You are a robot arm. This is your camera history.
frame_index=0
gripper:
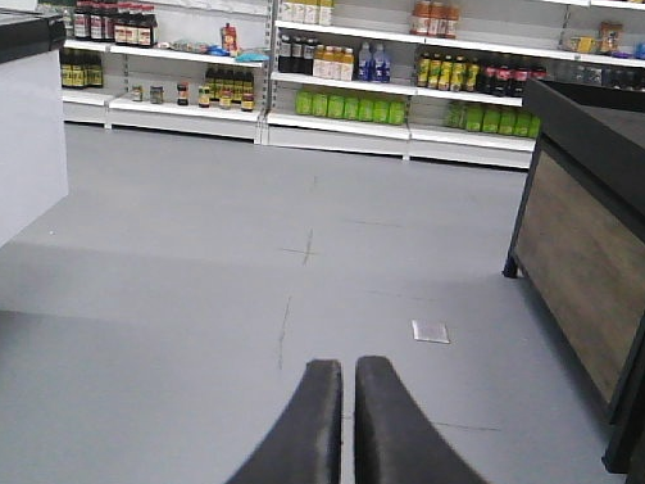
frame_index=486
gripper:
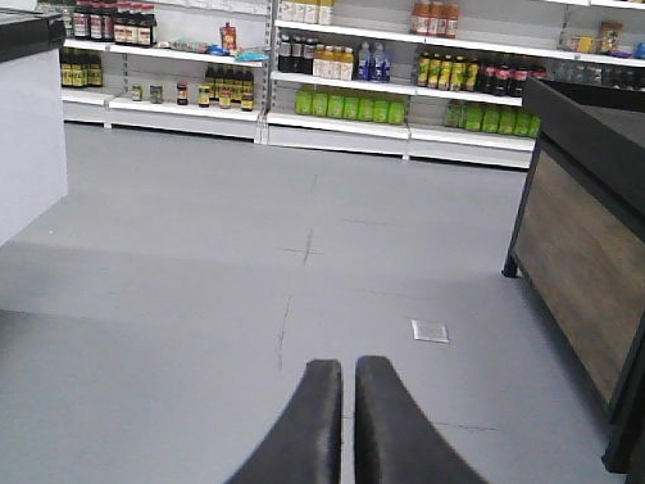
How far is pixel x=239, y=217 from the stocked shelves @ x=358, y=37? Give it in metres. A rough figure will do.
1.8 m.
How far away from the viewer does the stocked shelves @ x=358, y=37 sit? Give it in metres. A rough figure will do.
4.0 m.
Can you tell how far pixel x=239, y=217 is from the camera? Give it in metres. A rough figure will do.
2.8 m.
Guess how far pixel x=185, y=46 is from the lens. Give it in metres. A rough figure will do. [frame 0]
4.0 m.
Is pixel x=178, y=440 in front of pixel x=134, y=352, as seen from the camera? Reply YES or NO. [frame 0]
YES.
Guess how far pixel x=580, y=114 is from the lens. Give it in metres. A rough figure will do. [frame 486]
1.7 m.
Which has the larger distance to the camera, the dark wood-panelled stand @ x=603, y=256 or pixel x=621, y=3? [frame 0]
Pixel x=621, y=3.
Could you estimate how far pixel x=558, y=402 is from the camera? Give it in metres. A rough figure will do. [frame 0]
1.8 m.
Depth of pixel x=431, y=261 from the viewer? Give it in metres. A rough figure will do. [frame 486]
2.6 m.
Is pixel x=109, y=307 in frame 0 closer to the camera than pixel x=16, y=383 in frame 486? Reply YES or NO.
NO.
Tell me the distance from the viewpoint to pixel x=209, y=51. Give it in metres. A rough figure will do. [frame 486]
4.0 m.
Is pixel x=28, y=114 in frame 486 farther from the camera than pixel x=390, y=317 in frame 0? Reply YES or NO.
NO.
